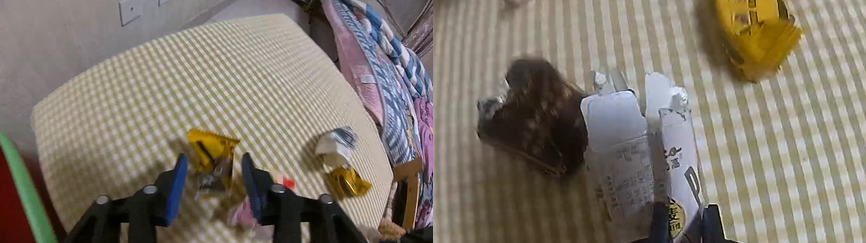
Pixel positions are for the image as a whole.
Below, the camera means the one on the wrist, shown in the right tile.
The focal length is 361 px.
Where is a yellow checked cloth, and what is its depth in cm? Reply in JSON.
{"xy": [858, 115], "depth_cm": 18.9}
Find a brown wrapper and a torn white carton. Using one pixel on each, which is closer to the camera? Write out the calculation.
Brown wrapper: at (539, 118), depth ~ 16.8 cm
Torn white carton: at (641, 157), depth ~ 11.9 cm
Compare the depths: 11.9 < 16.8
Closer: torn white carton
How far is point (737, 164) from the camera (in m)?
0.19
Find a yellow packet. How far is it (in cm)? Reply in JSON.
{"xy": [753, 22], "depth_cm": 17.6}
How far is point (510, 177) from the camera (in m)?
0.19
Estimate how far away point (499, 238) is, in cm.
18.2
